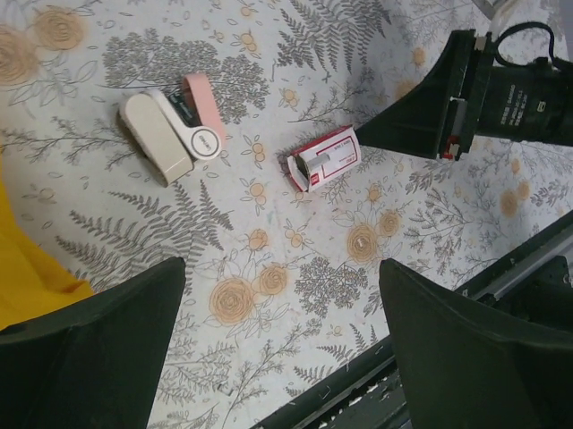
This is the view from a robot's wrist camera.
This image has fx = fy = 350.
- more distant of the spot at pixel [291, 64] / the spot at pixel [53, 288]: the spot at pixel [291, 64]
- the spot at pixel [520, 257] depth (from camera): 50.8cm
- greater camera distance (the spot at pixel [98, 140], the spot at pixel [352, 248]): the spot at pixel [352, 248]
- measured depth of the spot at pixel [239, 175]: 30.1cm
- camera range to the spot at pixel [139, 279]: 11.3cm
